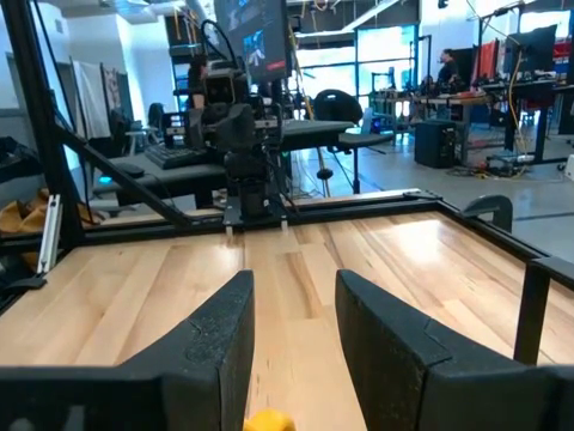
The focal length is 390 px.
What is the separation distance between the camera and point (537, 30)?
4081mm

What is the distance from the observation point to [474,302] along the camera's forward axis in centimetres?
46.8

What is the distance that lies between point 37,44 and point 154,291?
0.46m

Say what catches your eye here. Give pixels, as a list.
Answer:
- yellow mug (268, 420)

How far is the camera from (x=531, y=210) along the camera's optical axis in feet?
11.18

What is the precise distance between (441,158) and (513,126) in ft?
2.77

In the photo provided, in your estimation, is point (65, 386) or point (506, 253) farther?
point (506, 253)

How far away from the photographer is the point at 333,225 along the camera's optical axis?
2.508ft

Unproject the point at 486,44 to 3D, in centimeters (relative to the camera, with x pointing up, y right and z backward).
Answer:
(206.7, 240.7, -486.8)

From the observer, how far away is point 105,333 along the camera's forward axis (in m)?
0.45

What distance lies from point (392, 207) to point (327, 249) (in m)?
0.23

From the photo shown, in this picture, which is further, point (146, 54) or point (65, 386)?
point (146, 54)

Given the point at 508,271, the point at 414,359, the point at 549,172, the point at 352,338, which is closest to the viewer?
the point at 414,359

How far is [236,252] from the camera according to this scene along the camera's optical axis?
66.8 centimetres

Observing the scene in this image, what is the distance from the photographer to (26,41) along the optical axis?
2.005 feet

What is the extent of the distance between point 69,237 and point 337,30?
5.23 meters

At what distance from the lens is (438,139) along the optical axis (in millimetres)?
4977

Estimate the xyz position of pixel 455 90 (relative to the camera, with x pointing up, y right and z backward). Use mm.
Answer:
(1605, 2150, -5138)
